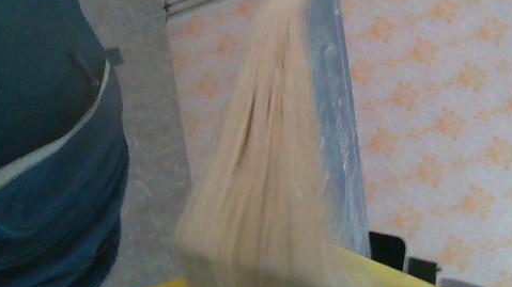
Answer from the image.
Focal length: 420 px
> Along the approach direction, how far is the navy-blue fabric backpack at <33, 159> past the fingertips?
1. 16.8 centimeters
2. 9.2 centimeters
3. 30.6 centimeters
1. 16.8 centimeters
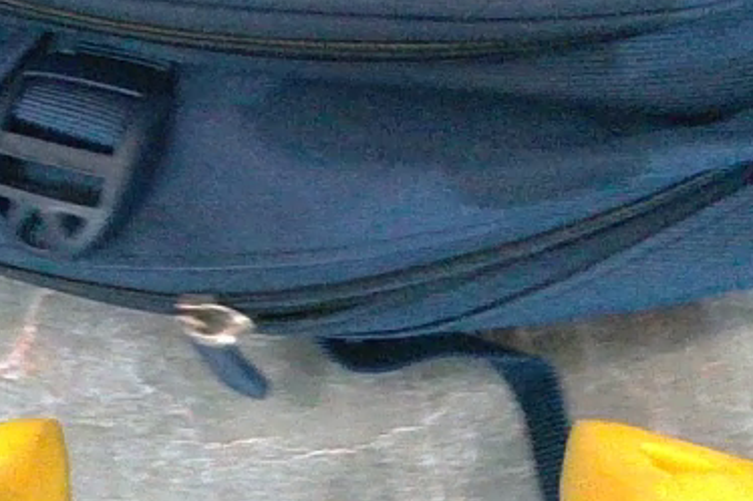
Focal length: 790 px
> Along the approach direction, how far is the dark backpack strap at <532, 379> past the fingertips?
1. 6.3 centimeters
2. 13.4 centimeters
1. 6.3 centimeters
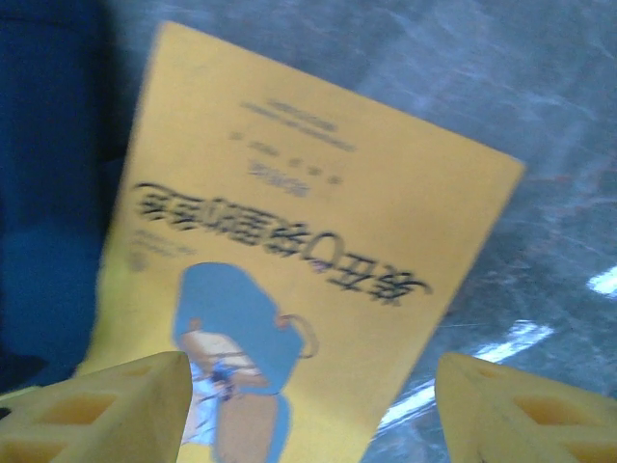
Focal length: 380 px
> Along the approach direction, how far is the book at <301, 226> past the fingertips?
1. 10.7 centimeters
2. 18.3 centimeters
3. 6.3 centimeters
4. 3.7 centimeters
3. 6.3 centimeters
